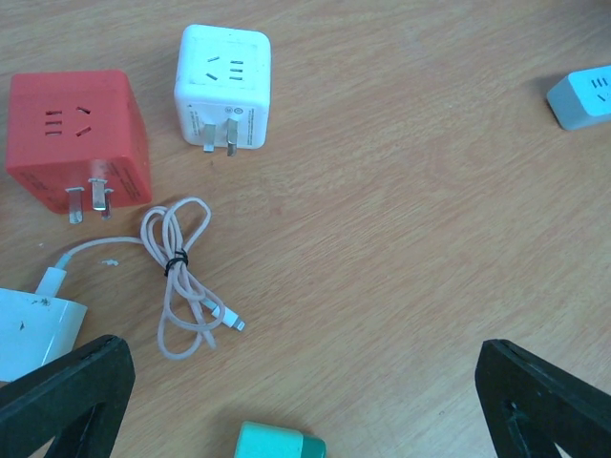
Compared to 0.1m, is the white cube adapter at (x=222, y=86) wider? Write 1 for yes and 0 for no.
0
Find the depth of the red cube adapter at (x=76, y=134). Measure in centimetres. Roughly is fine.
about 19cm
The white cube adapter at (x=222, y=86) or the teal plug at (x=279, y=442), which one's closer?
the teal plug
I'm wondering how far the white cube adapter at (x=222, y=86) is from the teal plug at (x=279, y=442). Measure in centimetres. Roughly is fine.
about 20cm
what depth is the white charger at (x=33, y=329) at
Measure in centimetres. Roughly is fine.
about 18cm
